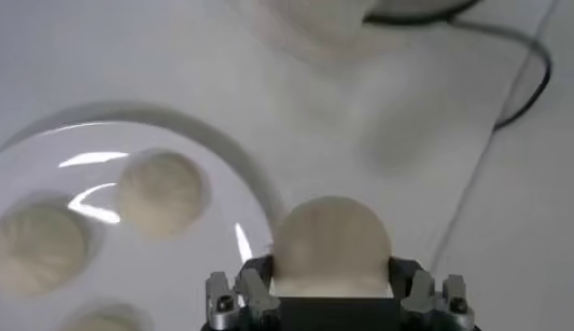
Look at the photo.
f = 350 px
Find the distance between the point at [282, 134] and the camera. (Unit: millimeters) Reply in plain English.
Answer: Depth: 437 mm.
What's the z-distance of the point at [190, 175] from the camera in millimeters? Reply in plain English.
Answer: 398 mm.
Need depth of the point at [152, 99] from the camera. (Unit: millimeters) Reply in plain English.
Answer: Approximately 405 mm.
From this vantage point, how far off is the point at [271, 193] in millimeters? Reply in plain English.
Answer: I'd say 436 mm.
